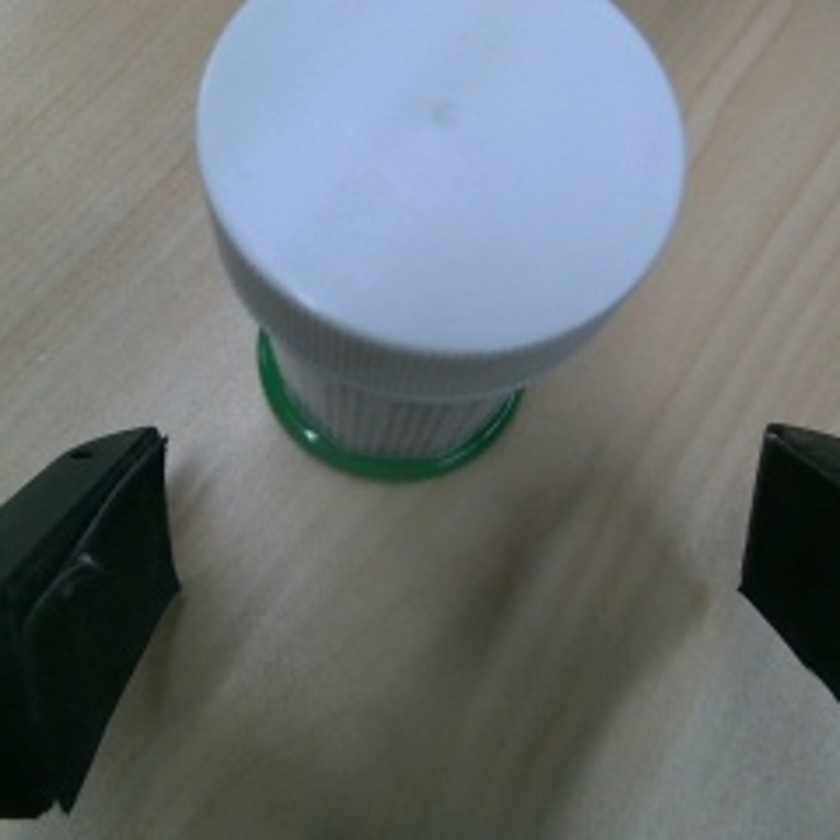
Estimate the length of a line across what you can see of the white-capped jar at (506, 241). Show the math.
Physical size ≈ 3.6 cm
Edge pixels: (218, 241), (666, 241)
Size in pixels = 666 - 218 = 448 px
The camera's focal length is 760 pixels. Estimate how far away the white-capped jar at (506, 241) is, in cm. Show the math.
Depth = focal length × physical size / size in pixels = 760 × 3.6 / 448 = 6.1 cm
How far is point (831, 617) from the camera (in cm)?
7.7
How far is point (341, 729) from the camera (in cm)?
10.1
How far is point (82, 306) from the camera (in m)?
0.11
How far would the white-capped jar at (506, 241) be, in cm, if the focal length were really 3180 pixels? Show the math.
Depth = focal length × physical size / size in pixels = 3180 × 3.6 / 448 = 25.6 cm
